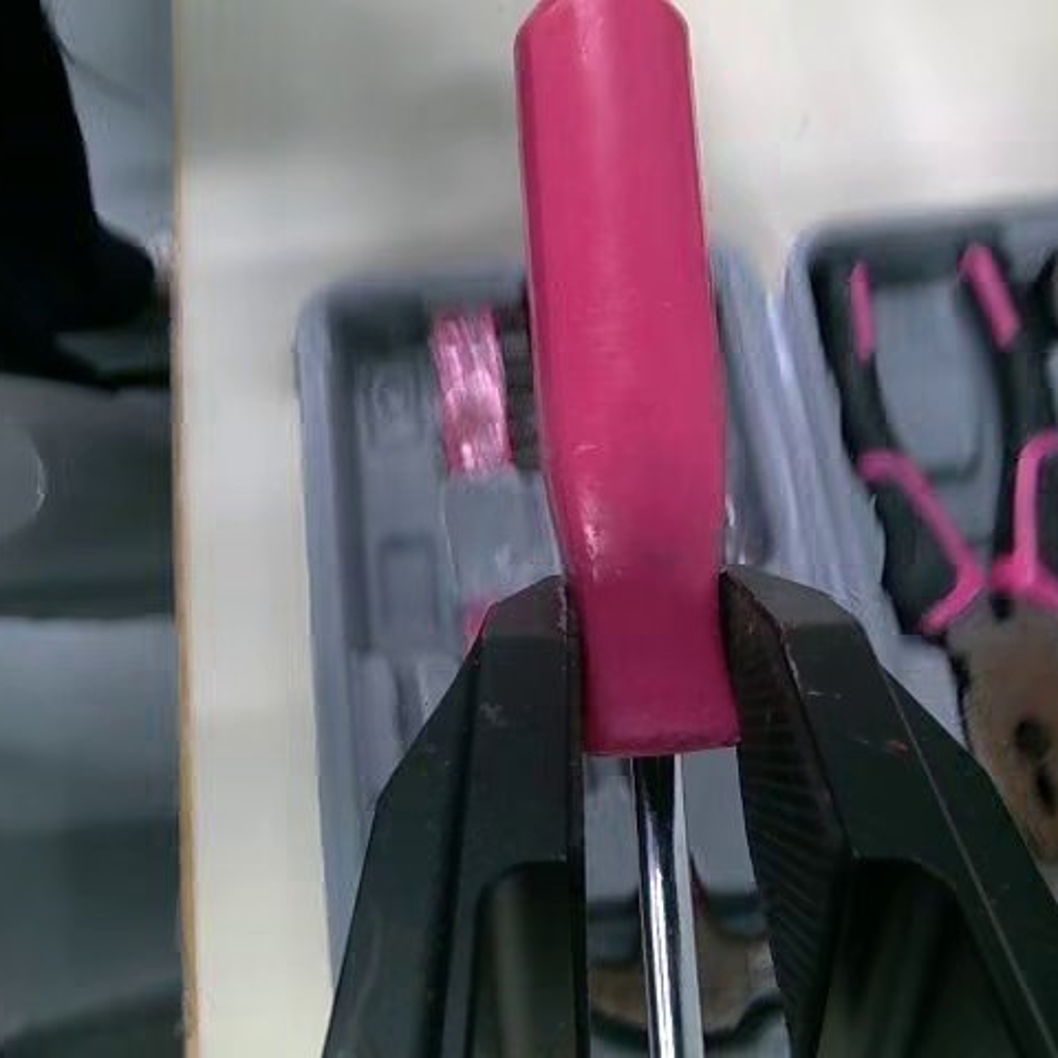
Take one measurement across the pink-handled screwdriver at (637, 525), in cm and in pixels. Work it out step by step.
True size ≈ 1.8 cm
Endpoints: (555, 532), (720, 519)
Size in the image = √((720 − 555)² + (532 − 519)²) = 166 px
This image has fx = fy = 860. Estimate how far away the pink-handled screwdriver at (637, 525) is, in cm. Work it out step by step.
Depth = focal length × true size / size in the image = 860 × 1.8 / 166 = 9.3 cm
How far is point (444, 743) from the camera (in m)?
0.07
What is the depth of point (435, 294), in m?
0.22
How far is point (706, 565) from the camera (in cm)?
9.4
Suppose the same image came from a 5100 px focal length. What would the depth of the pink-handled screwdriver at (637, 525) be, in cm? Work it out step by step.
Depth = focal length × true size / size in the image = 5100 × 1.8 / 166 = 55.3 cm
